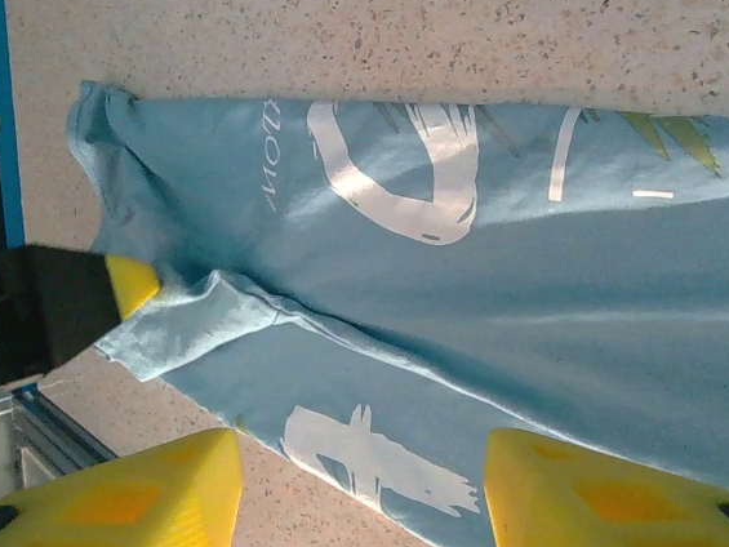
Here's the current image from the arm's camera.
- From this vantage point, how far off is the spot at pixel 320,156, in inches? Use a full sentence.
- From the look of it, the spot at pixel 320,156 is 10.2 inches from the camera.
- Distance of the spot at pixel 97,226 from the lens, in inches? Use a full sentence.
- The distance between the lens and the spot at pixel 97,226 is 17.3 inches.
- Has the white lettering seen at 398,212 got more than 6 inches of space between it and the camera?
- Yes.
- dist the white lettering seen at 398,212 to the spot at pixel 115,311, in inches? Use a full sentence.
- The segment joining the white lettering seen at 398,212 and the spot at pixel 115,311 has a length of 6.0 inches.
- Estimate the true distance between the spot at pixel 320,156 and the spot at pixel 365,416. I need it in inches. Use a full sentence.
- The actual distance between the spot at pixel 320,156 and the spot at pixel 365,416 is close to 5.6 inches.
